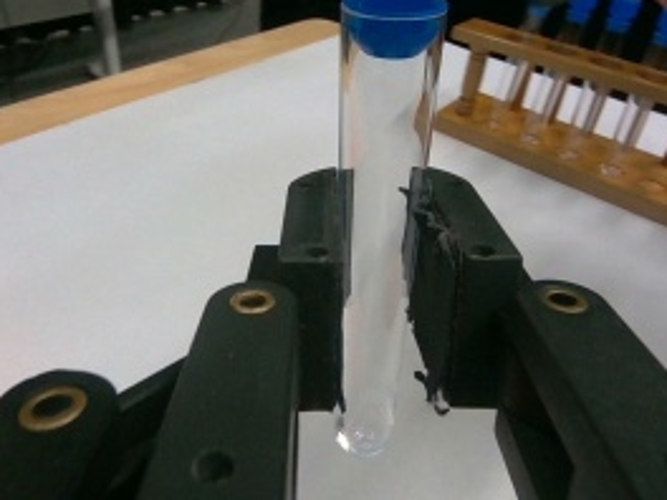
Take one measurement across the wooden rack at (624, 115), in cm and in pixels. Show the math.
Real size ≈ 8.9 cm
Edge pixels: (593, 192), (645, 66)
Size in the image = sqrt((645 - 593)^2 + (192 - 66)^2) = 136 px
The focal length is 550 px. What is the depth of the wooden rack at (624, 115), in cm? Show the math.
Depth = focal length * real size / size in the image = 550 * 8.9 / 136 = 36.0 cm
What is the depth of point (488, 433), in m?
0.232
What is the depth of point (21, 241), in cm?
30.5
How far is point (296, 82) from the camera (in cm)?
50.6
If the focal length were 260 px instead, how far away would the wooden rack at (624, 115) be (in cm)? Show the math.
Depth = focal length * real size / size in the image = 260 * 8.9 / 136 = 17.0 cm
